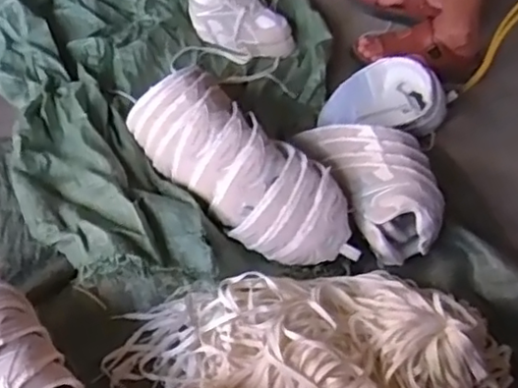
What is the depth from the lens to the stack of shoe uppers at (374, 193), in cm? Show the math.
Edge pixels: (331, 125), (423, 254)
Real size parallel to the image plane: about 25.9 cm
Apparent size = sqrt((423 - 331)^2 + (254 - 125)^2) = 158 px
Focal length: about 630 px
Depth = focal length * real size / apparent size = 630 * 25.9 / 158 = 103.3 cm
